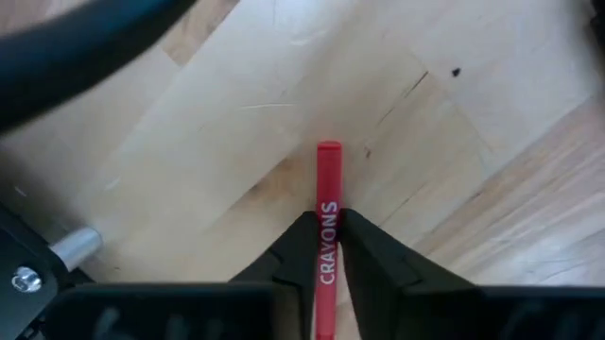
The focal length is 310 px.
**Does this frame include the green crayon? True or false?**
false

**Where in the image do you see the red crayon, and how far from the camera (in millimeters)?**
(328, 179), 91 mm

